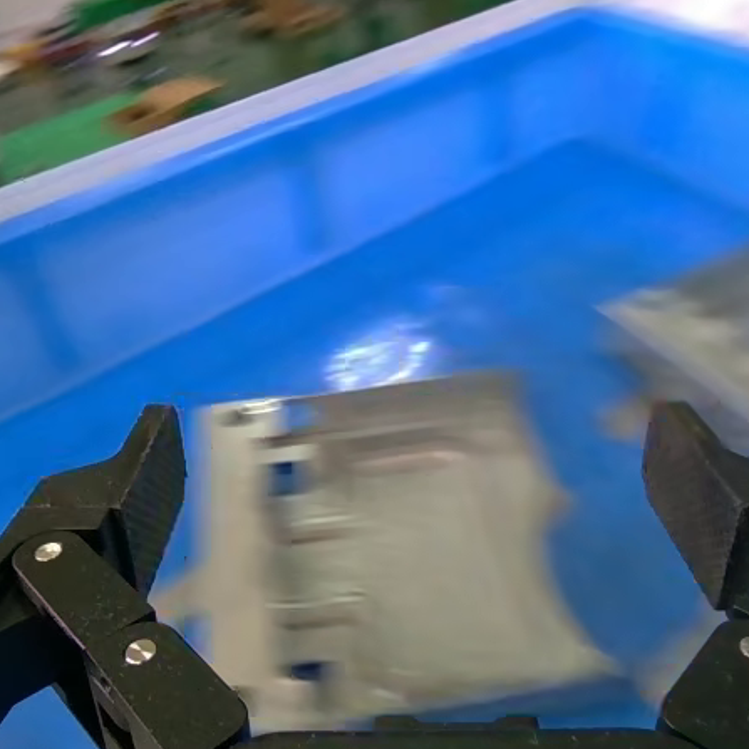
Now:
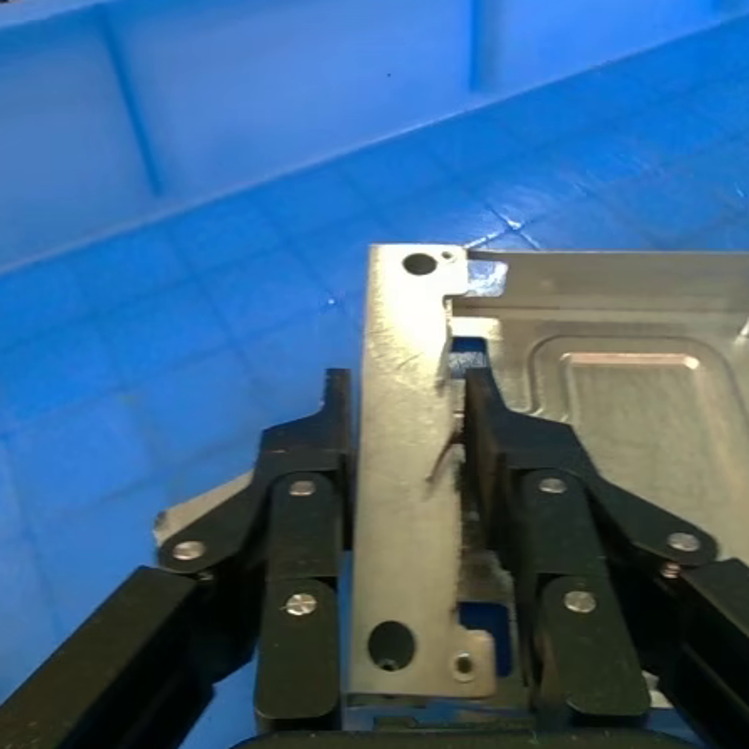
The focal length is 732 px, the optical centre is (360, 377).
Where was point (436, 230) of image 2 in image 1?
[286, 374]
